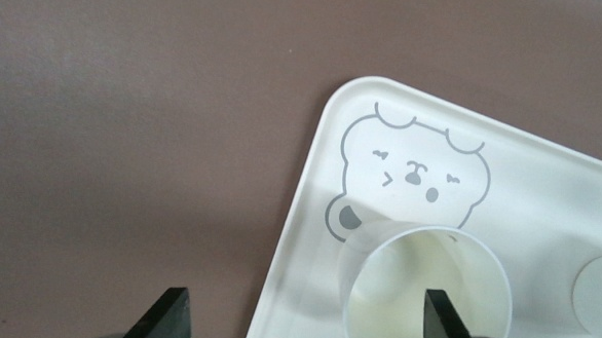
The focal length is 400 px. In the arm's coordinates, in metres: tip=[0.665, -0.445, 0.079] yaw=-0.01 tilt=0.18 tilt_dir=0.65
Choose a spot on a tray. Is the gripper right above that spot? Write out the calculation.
Tray: pixel (398, 153)
Spot straight below the gripper: (296, 266)
Gap right in the picture ≈ 0.065 m
Gap up in the picture ≈ 0.068 m
Picture right, in the arm's axes = (cos(yaw), sin(yaw)) = (cos(-0.01), sin(-0.01)) = (1.000, -0.010)
Picture up, in the arm's axes = (-sin(yaw), cos(yaw)) = (0.010, 1.000)
Move = gap right × picture right + gap up × picture up = 0.065 × (1.000, -0.010) + 0.068 × (0.010, 1.000) = (0.066, 0.067) m
New position = tip + move = (0.665, -0.445) + (0.066, 0.067) = (0.731, -0.378) m
Distance to move = √(0.066² + 0.067²) = 0.094 m
Lined up (within 0.02 m)? 0.094 ≥ 0.02, so no
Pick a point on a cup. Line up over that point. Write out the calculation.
Cup: pixel (391, 259)
Spot straight below the gripper: (296, 266)
Gap right in the picture ≈ 0.059 m
Gap up in the picture ≈ 0.002 m
Picture right, in the arm's axes = (cos(yaw), sin(yaw)) = (cos(-0.01), sin(-0.01)) = (1.000, -0.010)
Picture up, in the arm's axes = (-sin(yaw), cos(yaw)) = (0.010, 1.000)
Move = gap right × picture right + gap up × picture up = 0.059 × (1.000, -0.010) + 0.002 × (0.010, 1.000) = (0.059, 0.001) m
New position = tip + move = (0.665, -0.445) + (0.059, 0.001) = (0.724, -0.444) m
Distance to move = √(0.059² + 0.001²) = 0.059 m
Already lined up (within 0.02 m)? 0.059 ≥ 0.02, so no
